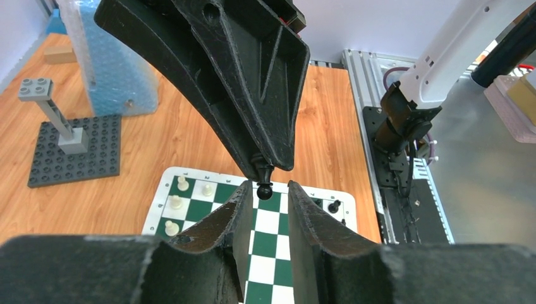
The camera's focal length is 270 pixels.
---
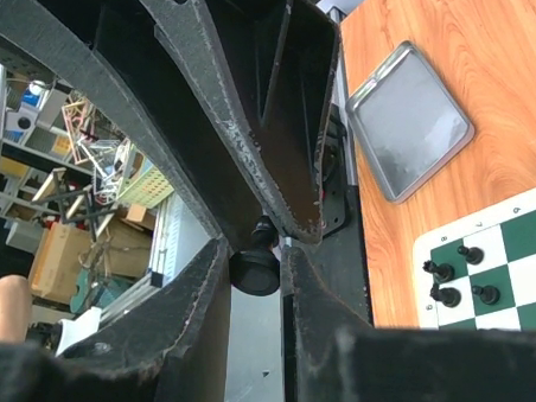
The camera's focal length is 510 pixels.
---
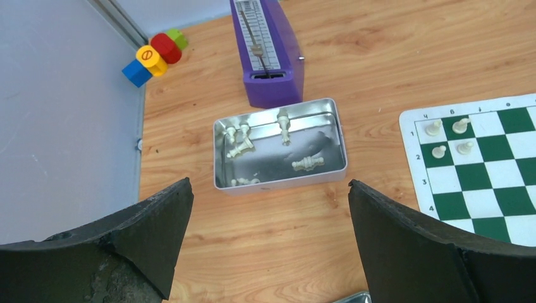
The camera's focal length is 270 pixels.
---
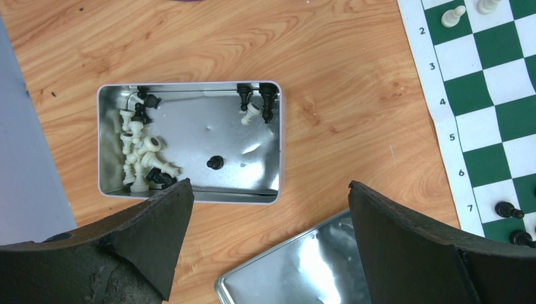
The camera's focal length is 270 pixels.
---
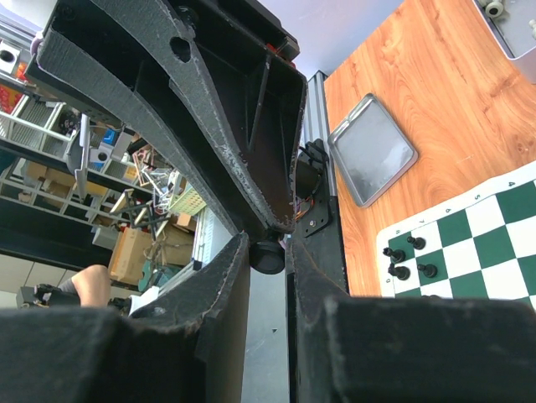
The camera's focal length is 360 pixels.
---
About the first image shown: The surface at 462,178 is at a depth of 548mm.
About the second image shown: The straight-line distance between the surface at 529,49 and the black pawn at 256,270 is 448mm.
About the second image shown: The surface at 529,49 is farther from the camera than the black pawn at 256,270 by 333mm.
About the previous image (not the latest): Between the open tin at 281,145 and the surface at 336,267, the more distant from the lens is the surface at 336,267.
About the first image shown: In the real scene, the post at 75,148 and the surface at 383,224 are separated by 532mm, point to point.
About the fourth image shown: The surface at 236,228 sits 312mm from the camera.
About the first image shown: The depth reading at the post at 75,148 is 443mm.
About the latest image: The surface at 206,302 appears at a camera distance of 81mm.
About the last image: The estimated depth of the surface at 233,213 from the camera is 152mm.
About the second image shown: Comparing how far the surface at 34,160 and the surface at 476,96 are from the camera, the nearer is the surface at 476,96.
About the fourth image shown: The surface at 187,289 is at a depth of 325mm.
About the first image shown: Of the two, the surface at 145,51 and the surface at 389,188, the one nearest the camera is the surface at 145,51.
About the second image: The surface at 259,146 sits 147mm from the camera.
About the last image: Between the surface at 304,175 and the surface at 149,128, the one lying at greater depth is the surface at 304,175.
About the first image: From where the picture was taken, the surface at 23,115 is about 491mm away.
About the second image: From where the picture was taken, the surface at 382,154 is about 594mm away.
